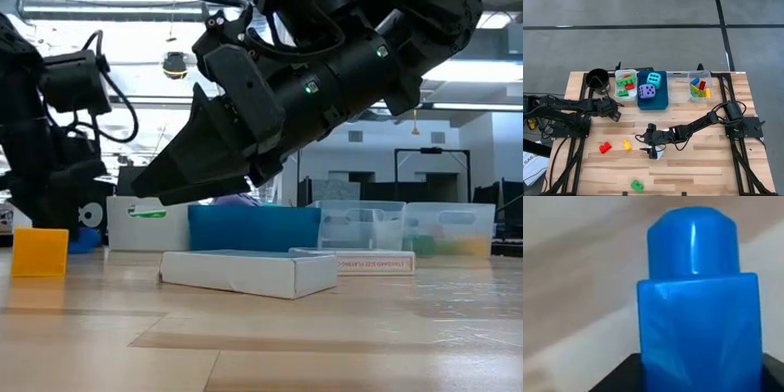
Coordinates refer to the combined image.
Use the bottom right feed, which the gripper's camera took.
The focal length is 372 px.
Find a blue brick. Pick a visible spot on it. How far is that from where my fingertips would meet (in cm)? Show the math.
Where the fingertips would meet: pixel (702, 372), depth ≈ 11.0 cm
Blue brick: pixel (698, 331), depth ≈ 9.0 cm
Ahead = object depth − fingertip depth = 9.0 − 11.0 = -2.0 cm
Right of the fingertips ≈ -0.3 cm
Down from the fingertips ≈ -1.3 cm
Distance = √(ahead² + right² + down²) = √((-2.0)² + (-0.3)² + (-1.3)²) = 2.4 cm
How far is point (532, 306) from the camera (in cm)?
12.9
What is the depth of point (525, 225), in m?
0.13
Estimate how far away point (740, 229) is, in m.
0.13
